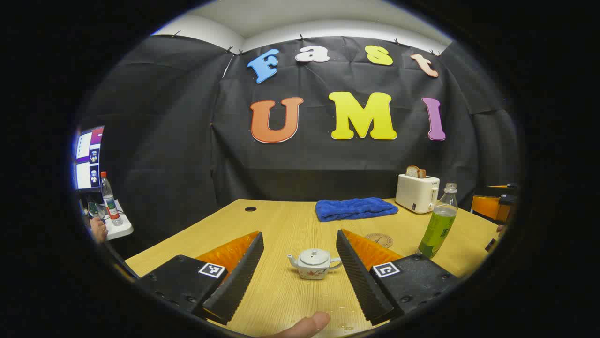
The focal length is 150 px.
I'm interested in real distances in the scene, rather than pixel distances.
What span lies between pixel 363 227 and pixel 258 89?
91.3 cm

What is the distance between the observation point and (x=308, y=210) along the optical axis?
0.581m

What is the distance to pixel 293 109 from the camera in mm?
685

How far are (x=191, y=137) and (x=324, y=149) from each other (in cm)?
67.9

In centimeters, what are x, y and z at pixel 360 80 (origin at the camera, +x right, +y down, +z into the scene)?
(32.1, -54.2, 59.7)

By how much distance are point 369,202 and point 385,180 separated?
0.579ft

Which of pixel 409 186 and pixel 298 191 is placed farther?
pixel 298 191

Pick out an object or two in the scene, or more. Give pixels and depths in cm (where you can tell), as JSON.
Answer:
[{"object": "red-capped bottle", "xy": [110, 199]}, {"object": "blue towel", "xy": [356, 208], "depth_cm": 49.9}, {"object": "small white teapot", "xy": [314, 264], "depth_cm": 19.2}, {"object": "monitor", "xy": [89, 157]}, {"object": "round coaster", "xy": [378, 240], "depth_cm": 31.5}, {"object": "white toaster", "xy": [417, 191], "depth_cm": 41.2}]

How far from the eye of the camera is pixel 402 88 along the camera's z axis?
1.803 feet

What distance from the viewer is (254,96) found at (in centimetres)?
72.4

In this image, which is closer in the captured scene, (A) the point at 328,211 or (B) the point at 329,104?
(A) the point at 328,211

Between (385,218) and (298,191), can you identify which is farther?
(298,191)

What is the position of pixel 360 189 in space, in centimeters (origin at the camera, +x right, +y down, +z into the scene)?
(27.7, 10.1, 63.5)

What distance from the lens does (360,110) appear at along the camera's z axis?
1.991 ft

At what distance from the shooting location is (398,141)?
1.901 ft

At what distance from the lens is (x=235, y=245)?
105 mm

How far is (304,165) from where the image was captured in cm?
66.6

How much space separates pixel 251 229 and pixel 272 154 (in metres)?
0.410
